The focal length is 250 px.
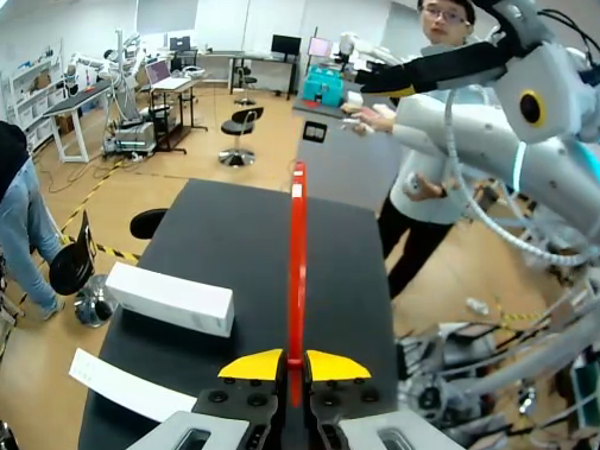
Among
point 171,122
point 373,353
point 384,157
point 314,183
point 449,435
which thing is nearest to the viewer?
point 373,353

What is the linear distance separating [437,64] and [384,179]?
1809 millimetres

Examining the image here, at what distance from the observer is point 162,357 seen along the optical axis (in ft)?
1.38

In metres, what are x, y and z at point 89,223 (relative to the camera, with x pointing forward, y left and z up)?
(1.558, 1.746, 0.051)

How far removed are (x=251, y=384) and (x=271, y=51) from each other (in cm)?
494.1

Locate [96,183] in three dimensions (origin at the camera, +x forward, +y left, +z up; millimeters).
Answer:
(1877, 2006, 459)

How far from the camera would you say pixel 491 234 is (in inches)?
95.85

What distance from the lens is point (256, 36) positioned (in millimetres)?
3790

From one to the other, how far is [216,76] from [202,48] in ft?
2.47

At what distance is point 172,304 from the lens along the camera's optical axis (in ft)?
1.34

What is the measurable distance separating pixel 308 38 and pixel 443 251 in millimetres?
4242

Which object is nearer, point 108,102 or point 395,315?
point 395,315

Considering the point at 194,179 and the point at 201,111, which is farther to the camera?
the point at 201,111

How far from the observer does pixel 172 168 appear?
2.21 metres

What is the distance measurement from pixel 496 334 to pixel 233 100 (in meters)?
4.64

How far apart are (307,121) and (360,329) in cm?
147.0

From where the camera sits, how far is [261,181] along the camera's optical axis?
2.30 m

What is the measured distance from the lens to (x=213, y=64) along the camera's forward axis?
13.275 feet

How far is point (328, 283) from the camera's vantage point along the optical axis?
645mm

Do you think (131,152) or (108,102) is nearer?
(131,152)

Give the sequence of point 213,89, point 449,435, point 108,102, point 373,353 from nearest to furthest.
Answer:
point 373,353 < point 449,435 < point 108,102 < point 213,89

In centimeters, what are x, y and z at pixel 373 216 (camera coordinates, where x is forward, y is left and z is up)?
(88.6, -26.6, 3.2)

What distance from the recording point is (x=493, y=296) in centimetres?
173.6
